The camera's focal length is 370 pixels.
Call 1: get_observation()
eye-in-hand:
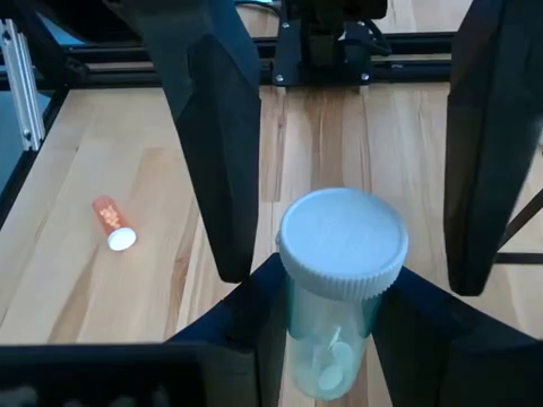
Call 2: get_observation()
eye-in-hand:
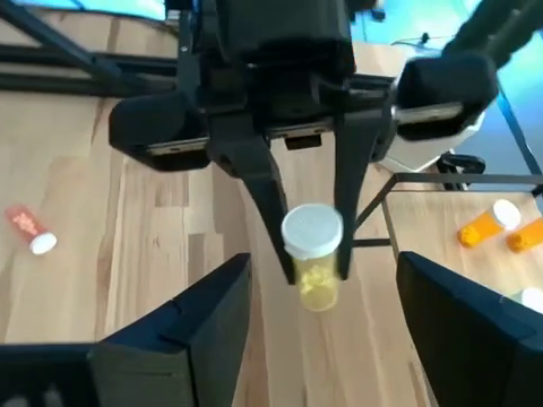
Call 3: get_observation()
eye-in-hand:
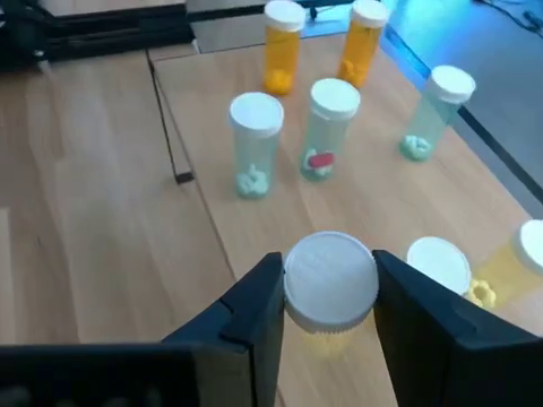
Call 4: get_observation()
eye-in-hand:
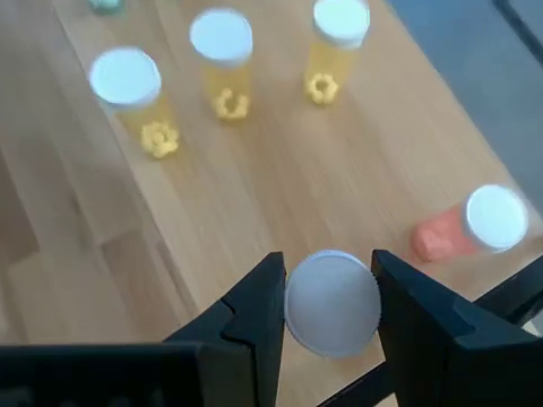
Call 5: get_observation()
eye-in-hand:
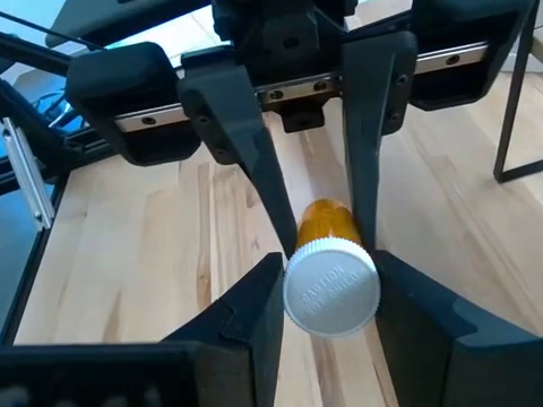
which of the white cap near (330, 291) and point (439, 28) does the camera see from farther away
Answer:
It would be point (439, 28).
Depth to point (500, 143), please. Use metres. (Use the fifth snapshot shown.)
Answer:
About 0.298 m from the camera.
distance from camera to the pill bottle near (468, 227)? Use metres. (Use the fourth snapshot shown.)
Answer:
It's about 0.139 m away.
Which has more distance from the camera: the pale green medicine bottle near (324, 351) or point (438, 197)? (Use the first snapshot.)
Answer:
Point (438, 197) is the more distant one.
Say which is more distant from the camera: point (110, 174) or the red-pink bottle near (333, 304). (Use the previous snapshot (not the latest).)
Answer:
Point (110, 174) is deeper.
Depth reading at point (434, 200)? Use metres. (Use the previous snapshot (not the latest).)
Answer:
Its depth is about 0.207 m.
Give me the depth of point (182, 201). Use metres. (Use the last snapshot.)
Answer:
Somewhere near 0.450 m.
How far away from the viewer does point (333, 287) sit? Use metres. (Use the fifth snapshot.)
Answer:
0.091 m or so.
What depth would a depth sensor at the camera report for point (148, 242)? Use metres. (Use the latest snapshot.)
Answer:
The depth is 0.427 m.
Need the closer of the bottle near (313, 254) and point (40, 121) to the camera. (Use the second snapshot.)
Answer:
The bottle near (313, 254), by the look of it.
